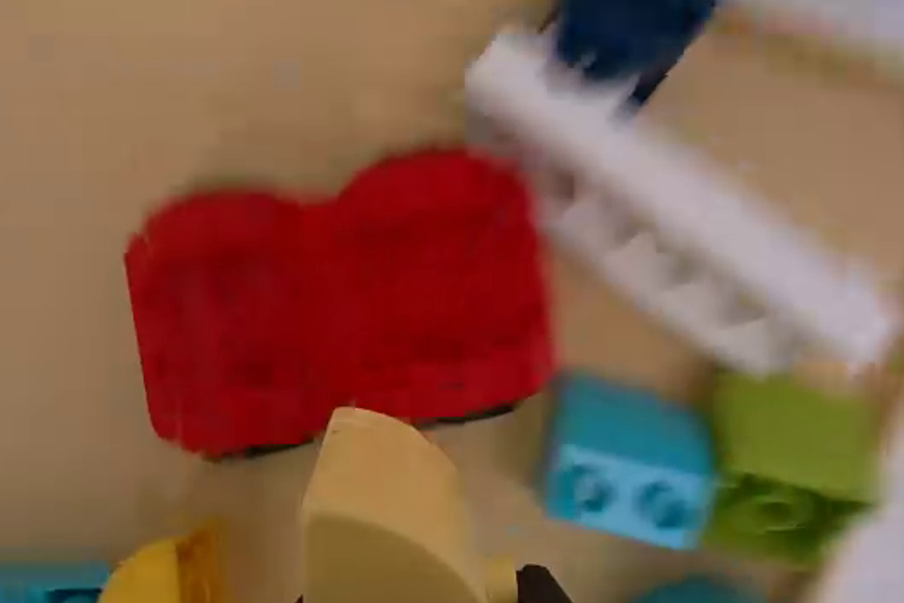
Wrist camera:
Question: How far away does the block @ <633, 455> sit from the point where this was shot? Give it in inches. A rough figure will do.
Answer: approx. 6 inches

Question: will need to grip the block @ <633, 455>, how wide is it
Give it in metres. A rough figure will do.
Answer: approx. 0.03 metres

